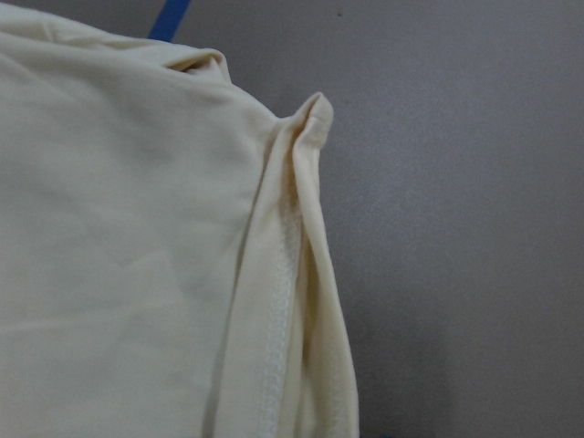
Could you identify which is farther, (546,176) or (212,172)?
(546,176)

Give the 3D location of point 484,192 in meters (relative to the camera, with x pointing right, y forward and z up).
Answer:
(0.089, 0.197, 0.012)

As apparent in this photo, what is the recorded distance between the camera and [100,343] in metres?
0.142

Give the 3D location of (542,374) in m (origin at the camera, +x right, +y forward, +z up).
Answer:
(0.103, 0.174, -0.065)

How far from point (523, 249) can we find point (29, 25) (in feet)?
0.765

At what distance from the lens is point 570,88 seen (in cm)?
22.7

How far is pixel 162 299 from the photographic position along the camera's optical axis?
0.487 feet

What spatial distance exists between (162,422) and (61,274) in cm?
6.1

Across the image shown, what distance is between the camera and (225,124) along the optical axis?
17.0 cm

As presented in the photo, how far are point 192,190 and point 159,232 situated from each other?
0.068 feet

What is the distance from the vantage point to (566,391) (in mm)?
174

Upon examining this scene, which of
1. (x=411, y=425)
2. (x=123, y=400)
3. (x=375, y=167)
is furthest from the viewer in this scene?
(x=375, y=167)

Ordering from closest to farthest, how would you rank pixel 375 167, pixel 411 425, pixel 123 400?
pixel 123 400 < pixel 411 425 < pixel 375 167

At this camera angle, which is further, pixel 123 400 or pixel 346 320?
pixel 346 320

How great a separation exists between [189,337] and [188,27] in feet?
0.454

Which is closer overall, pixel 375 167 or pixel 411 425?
pixel 411 425

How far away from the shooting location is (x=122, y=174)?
0.162 m

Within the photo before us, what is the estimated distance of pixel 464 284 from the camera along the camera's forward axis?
18.0 cm

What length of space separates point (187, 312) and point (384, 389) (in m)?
0.080

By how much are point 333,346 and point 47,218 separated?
0.111m

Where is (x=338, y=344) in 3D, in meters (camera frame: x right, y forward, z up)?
(0.017, 0.152, -0.046)

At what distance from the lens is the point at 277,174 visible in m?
0.168

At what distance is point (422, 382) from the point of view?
164mm
